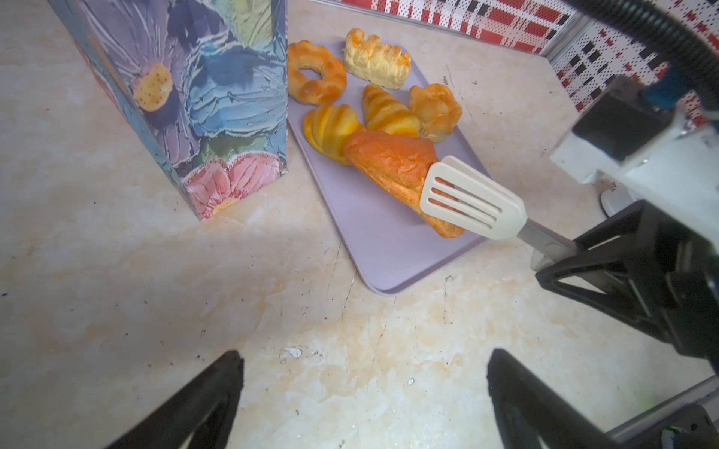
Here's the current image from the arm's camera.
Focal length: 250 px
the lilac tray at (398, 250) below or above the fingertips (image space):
above
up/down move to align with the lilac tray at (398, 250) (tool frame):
8.5 cm down
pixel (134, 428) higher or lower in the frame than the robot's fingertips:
lower
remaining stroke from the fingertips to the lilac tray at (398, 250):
20.8 cm
